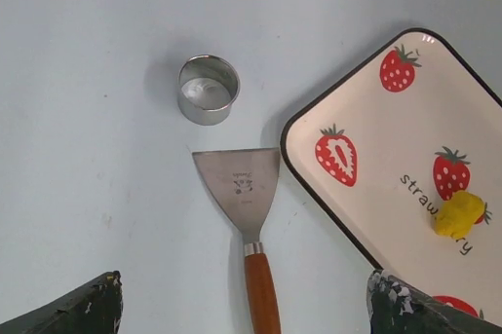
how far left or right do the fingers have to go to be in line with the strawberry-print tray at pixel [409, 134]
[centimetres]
18.4 centimeters to the right

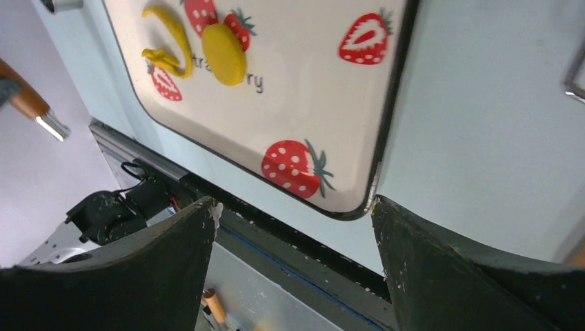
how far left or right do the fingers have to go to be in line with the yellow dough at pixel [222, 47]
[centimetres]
6.3 centimeters to the left

